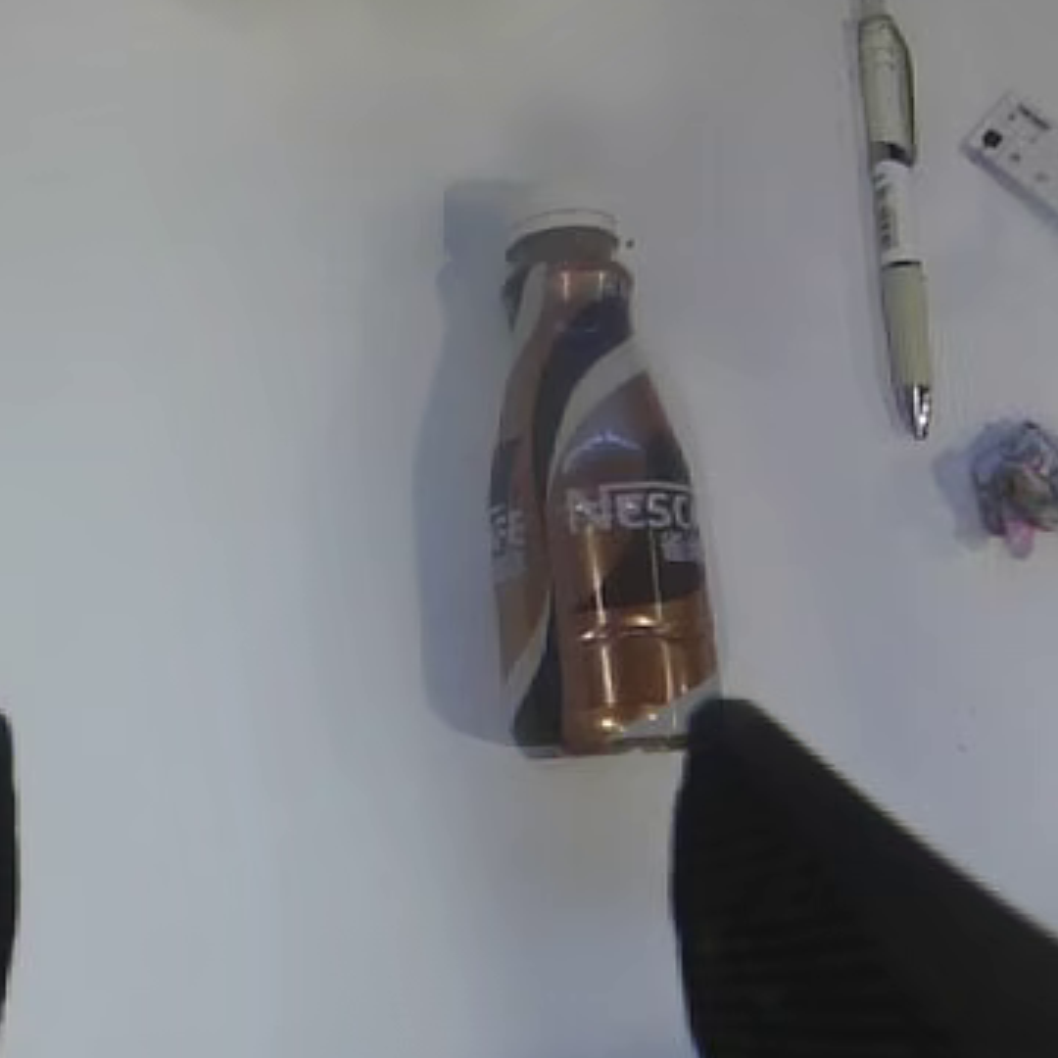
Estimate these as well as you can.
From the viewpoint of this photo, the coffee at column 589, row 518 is 0.384 m away.
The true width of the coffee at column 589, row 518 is 0.055 m.
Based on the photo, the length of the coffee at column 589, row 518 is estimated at 0.153 m.
